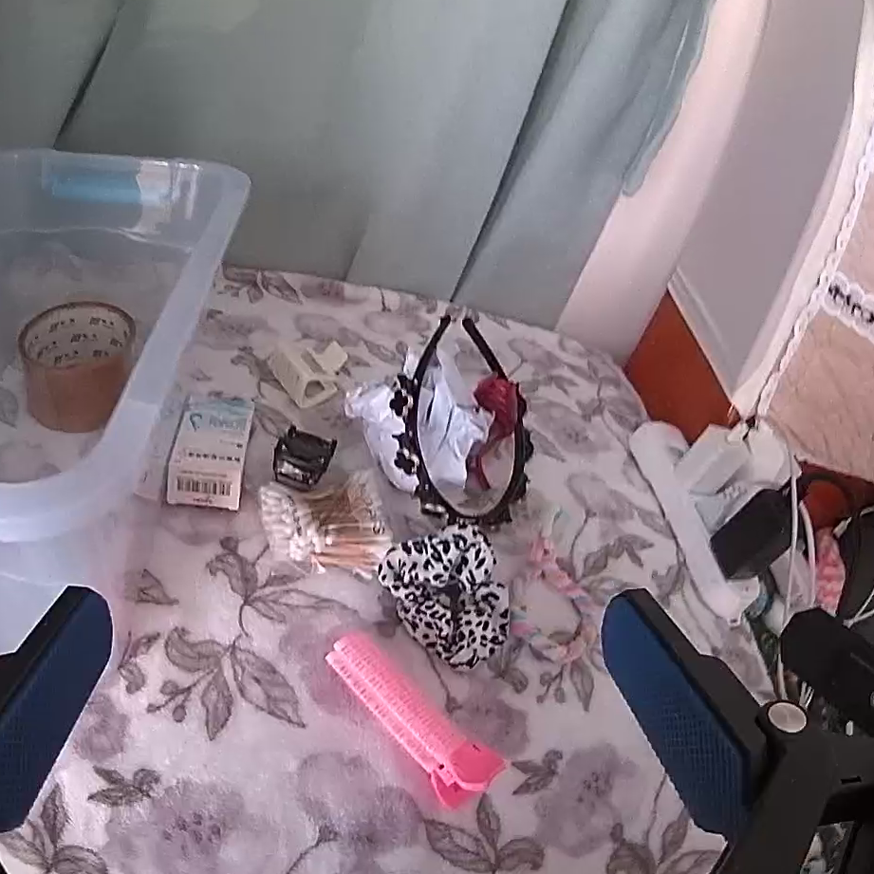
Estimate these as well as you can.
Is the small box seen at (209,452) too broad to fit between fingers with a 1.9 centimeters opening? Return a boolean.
True

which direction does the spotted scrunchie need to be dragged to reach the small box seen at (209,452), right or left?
Left

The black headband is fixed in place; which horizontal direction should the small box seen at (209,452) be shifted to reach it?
Right

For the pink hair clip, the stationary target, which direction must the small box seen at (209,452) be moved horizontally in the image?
Right

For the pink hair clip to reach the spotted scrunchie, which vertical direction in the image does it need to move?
Up

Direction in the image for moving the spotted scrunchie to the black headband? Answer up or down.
Up

